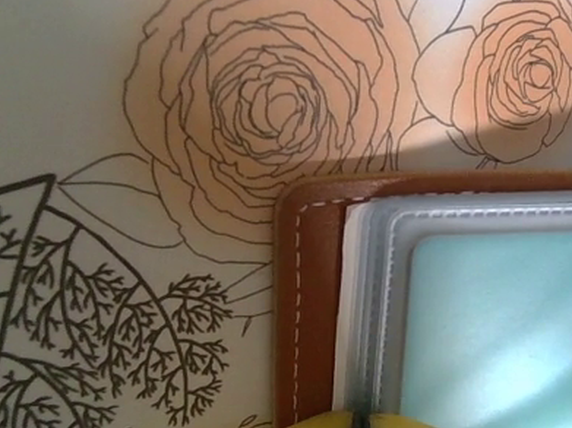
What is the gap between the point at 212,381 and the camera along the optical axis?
8.3 cm

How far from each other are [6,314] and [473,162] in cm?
6.9

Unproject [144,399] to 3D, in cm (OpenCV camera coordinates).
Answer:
(-1.9, 2.6, 8.0)

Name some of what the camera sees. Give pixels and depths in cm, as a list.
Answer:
- teal credit card [524,330]: 8.8 cm
- open card holder [305,303]: 8.2 cm
- floral table [25,54]: 6.3 cm

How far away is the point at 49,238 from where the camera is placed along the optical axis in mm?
69

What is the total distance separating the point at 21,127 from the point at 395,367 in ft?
0.193

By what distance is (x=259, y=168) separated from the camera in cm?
7.6

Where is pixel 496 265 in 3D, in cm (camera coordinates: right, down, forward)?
(3.2, 0.8, 8.3)

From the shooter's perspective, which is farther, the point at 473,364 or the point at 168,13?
the point at 473,364

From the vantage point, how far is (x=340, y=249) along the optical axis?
0.081 meters

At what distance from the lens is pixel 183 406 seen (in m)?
0.083

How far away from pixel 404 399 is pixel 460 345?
12 millimetres

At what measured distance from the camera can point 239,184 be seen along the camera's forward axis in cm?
7.6

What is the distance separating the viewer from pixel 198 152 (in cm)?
7.3

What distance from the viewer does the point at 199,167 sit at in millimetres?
73
